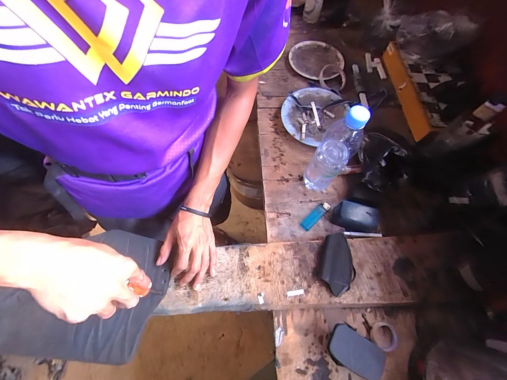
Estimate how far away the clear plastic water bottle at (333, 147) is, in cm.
44.2
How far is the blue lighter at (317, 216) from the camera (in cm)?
51.4
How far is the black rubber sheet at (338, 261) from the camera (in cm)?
45.3
